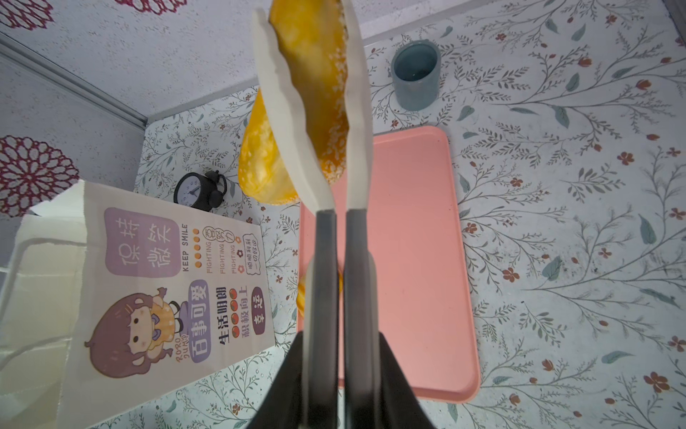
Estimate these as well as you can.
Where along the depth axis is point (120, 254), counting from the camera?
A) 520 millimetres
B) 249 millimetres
B) 249 millimetres

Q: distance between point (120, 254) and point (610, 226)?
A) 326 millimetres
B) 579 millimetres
B) 579 millimetres

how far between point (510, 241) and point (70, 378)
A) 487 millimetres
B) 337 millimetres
A) 487 millimetres

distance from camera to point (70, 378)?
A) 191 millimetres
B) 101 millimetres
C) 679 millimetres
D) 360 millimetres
A) 191 millimetres

